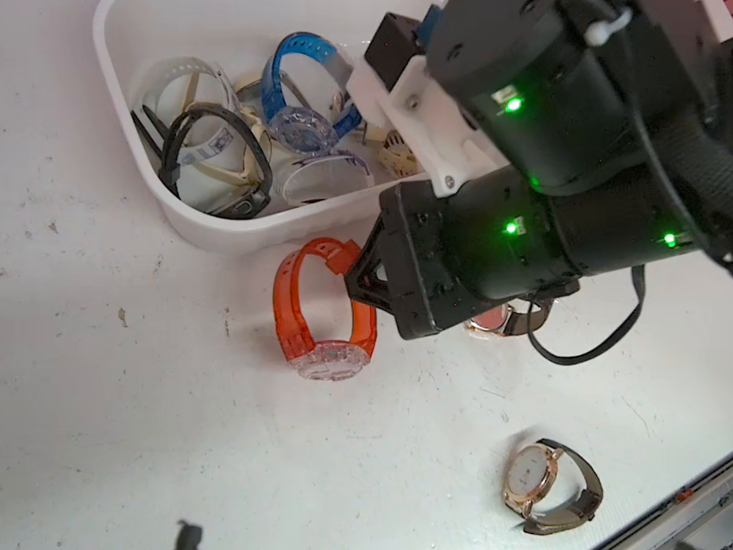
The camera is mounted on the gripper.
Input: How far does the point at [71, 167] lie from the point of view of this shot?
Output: Approximately 14 inches
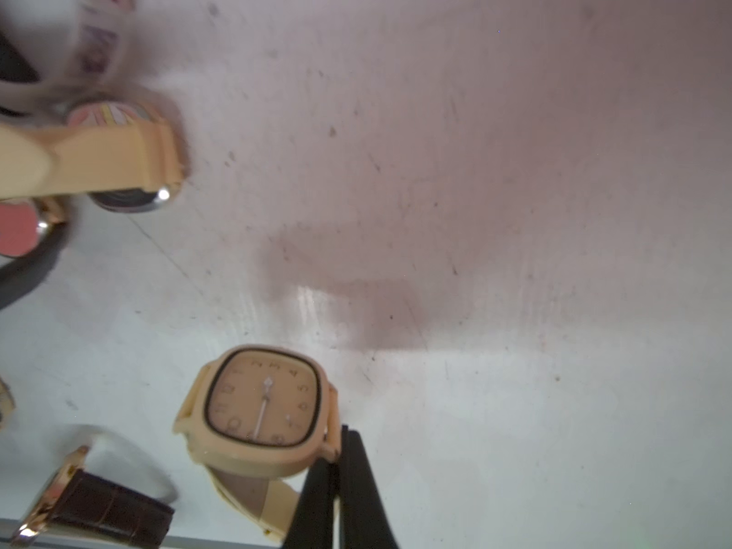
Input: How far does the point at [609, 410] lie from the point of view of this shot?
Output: Approximately 5 inches
